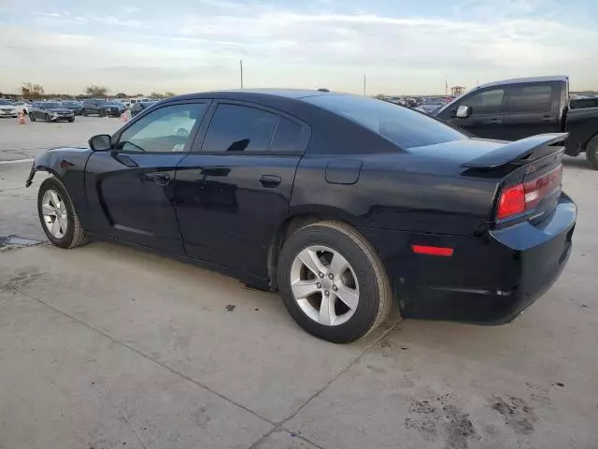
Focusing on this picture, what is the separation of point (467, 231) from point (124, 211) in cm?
266

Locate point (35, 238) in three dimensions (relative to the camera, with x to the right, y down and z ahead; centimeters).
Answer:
(-266, 15, 505)

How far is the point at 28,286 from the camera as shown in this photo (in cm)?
377

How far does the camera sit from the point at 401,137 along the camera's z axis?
2930mm

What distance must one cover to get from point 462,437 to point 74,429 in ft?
5.48

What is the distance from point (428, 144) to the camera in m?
2.93

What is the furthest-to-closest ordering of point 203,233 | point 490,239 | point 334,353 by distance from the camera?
1. point 203,233
2. point 334,353
3. point 490,239

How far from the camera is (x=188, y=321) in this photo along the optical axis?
10.5ft

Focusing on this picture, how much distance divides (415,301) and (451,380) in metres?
0.43

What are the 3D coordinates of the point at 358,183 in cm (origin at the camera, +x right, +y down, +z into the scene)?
(31, -21, 264)

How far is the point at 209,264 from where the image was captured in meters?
3.44

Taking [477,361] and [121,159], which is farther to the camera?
[121,159]

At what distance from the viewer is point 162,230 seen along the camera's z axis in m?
3.65

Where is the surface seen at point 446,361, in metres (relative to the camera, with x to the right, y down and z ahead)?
(0.80, 0.74, 2.71)

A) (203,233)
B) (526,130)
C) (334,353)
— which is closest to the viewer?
(334,353)

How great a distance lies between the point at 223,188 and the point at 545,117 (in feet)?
24.2

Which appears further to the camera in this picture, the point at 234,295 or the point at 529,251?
the point at 234,295

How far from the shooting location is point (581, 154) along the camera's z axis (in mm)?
11617

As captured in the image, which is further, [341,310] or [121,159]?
[121,159]

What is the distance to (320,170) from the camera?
277 centimetres

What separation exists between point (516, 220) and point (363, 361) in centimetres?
108

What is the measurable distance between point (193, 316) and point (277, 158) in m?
1.18

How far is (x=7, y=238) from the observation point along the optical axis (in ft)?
16.7
